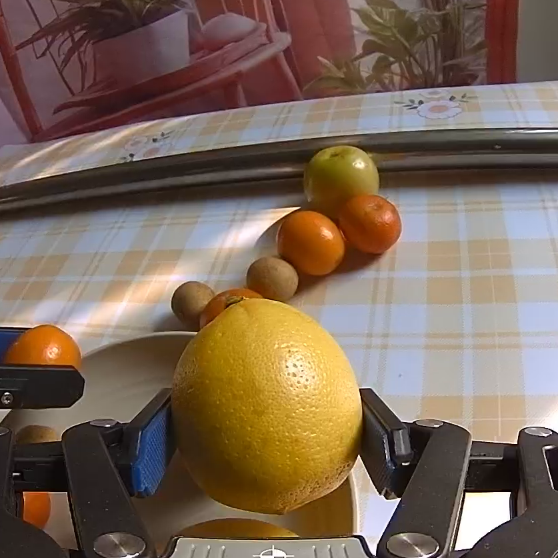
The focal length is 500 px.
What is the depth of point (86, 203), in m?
0.426
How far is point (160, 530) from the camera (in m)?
0.199
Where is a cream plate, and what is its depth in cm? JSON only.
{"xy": [125, 375], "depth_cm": 25.4}
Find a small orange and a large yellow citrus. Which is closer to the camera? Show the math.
Small orange: pixel (310, 243), depth ≈ 27.2 cm
Large yellow citrus: pixel (265, 396), depth ≈ 11.1 cm
Compare the depths: 11.1 < 27.2
Closer: large yellow citrus
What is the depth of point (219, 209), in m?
0.363
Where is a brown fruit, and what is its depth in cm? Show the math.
Pixel: (269, 276)
Endpoints: (249, 266), (296, 289)
Span in the image = √((296 - 249)² + (289 - 266)²) = 52 px
Physical span ≈ 2.9 cm
Depth = focal length · physical span / span in the image = 500 · 2.9 / 52 = 27.9 cm
